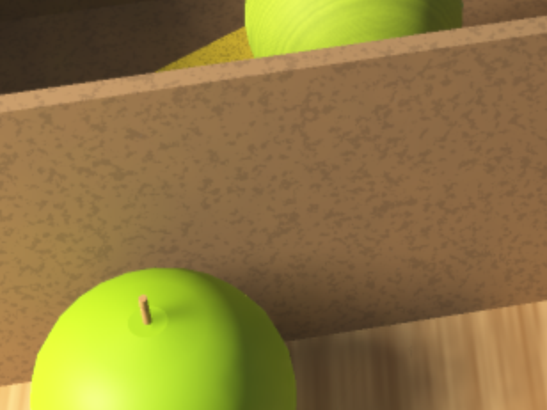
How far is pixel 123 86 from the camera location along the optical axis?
1.323 feet

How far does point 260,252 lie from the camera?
45.5cm

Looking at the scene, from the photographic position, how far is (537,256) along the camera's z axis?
0.475 metres

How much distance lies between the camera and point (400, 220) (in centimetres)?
45.3

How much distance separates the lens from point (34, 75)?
59.0 cm
